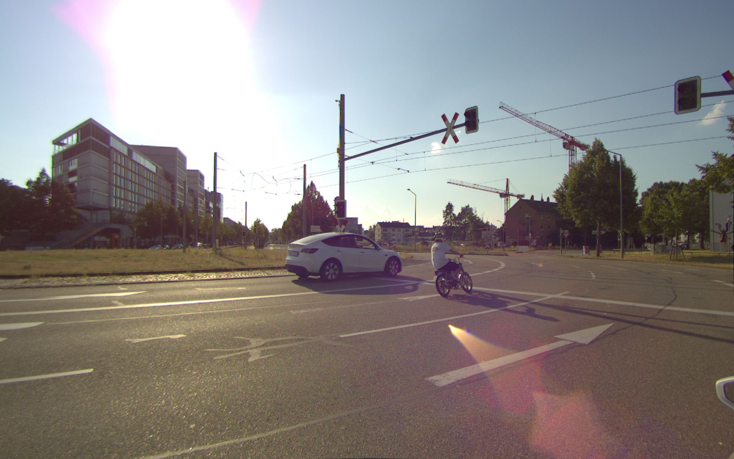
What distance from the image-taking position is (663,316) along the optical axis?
286 inches

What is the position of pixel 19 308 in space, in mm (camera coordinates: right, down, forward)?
(-6756, 1408, 7261)

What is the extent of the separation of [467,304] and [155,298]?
7080 millimetres

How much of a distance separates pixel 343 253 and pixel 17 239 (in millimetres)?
91713

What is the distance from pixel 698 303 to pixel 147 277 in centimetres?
1509

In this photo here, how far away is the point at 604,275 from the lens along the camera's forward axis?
15498mm

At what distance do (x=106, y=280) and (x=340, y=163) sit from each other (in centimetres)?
1176

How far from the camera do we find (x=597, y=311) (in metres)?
7.71

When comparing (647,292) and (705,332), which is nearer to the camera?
(705,332)

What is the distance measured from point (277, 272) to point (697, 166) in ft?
92.0

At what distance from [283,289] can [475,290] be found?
5.22 metres

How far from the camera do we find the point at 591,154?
40.7 m

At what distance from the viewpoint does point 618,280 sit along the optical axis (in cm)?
1311

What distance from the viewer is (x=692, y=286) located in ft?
39.9

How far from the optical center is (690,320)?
23.2 ft

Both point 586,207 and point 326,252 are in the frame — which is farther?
point 586,207

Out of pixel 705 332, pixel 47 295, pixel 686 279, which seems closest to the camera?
pixel 705 332

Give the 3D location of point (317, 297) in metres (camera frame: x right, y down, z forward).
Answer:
(-1.26, 1.48, 8.97)

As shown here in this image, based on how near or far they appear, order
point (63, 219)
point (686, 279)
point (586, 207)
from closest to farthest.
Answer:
point (686, 279), point (586, 207), point (63, 219)

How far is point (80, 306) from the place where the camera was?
24.7ft

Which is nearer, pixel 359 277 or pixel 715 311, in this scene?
pixel 715 311

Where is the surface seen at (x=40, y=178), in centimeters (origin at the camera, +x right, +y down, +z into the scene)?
(-5140, -806, 5871)

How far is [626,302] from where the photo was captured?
8887 mm
